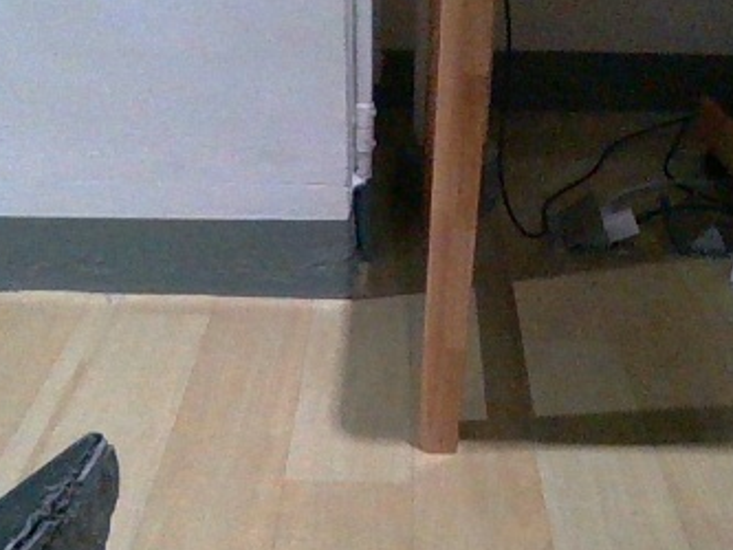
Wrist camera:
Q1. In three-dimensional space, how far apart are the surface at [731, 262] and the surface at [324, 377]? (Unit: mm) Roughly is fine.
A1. 595 millimeters

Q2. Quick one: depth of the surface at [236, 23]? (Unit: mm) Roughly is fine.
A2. 951 millimeters

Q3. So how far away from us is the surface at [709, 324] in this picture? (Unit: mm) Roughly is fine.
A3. 1036 millimeters

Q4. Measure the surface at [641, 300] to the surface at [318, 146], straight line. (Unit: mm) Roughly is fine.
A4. 439 millimeters

